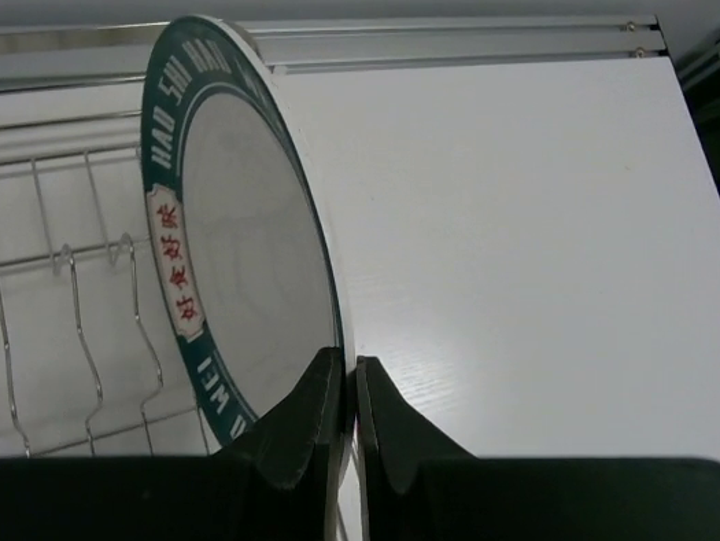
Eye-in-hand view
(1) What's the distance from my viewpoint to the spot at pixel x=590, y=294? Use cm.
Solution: 43.8
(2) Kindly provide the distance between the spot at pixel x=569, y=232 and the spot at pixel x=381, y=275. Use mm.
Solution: 172
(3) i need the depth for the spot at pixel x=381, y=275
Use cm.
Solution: 39.2
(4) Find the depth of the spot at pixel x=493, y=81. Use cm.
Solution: 46.8
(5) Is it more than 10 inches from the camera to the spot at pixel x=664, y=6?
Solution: Yes.
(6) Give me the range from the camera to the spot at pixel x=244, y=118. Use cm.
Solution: 17.8
